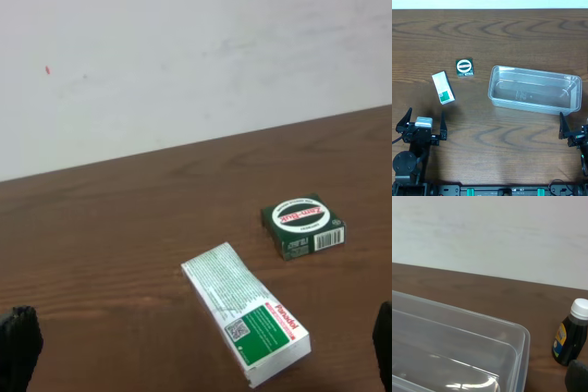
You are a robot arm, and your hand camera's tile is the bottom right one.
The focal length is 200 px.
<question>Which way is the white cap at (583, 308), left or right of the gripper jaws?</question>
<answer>right</answer>
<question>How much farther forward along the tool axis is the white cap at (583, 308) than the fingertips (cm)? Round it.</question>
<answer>18</answer>
